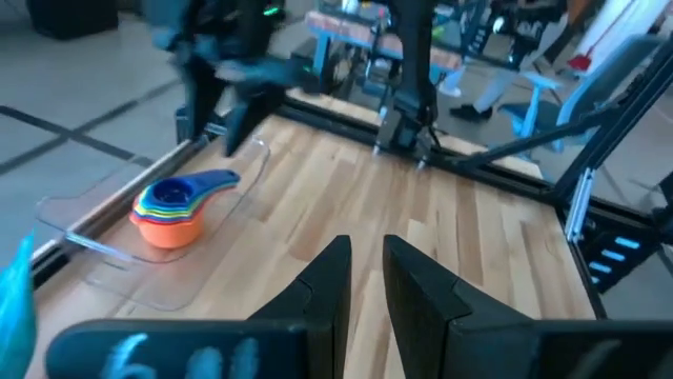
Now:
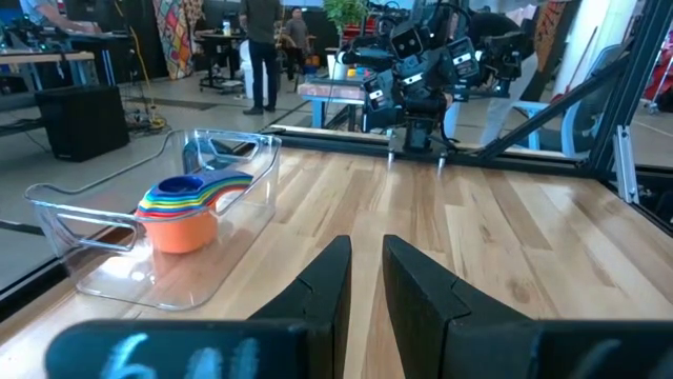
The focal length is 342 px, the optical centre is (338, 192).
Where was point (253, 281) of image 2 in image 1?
[229, 286]
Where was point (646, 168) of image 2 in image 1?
[600, 205]
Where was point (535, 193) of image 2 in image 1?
[494, 216]
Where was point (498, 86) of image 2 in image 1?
[511, 58]
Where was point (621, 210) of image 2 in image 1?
[558, 248]
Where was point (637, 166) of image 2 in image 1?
[593, 202]
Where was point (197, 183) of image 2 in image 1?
[188, 189]
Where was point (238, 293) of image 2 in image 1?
[215, 297]
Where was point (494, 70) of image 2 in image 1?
[512, 39]
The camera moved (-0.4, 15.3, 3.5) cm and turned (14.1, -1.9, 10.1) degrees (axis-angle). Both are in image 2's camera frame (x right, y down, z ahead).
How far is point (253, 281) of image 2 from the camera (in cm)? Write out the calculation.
Match in image 1: (229, 286)
Lens distortion: small
With the camera's turn undone = (229, 286) rotated by (-14.1, 1.9, -10.1) degrees = (258, 403)
Shift in y = 403 − 281 = 122 px
Pixels from centre = 403 − 192 = 211 px
Depth = (focal length × move down − pixels from centre × move ahead) / shift = (342 × 15.3 − 211 × 3.5) / 122 = (5232.6 − 738.5) / 122 = 4494.1 / 122 = 36.8 cm
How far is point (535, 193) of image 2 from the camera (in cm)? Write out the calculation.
Match in image 1: (494, 216)
Lens distortion: small
With the camera's turn undone = (494, 216) rotated by (-14.1, 1.9, -10.1) degrees = (524, 273)
Shift in y = 273 − 193 = 80 px
Pixels from centre = 273 − 192 = 81 px
Depth = (focal length × move down − pixels from centre × move ahead) / shift = (342 × 15.3 − 81 × 3.5) / 80 = (5232.6 − 283.5) / 80 = 4949.1 / 80 = 61.9 cm
